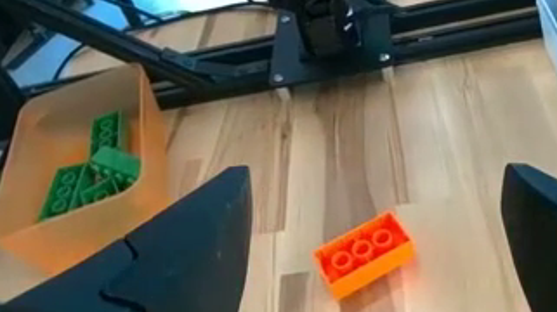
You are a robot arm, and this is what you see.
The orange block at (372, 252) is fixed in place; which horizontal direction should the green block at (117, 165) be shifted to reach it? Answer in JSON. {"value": "right"}
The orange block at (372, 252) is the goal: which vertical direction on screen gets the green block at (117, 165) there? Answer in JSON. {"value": "down"}
